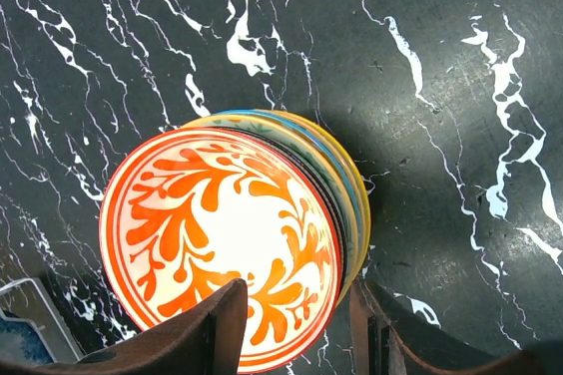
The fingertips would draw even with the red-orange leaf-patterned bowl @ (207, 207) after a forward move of 7 cm.
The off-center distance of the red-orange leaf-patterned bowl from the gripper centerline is 5 cm left.
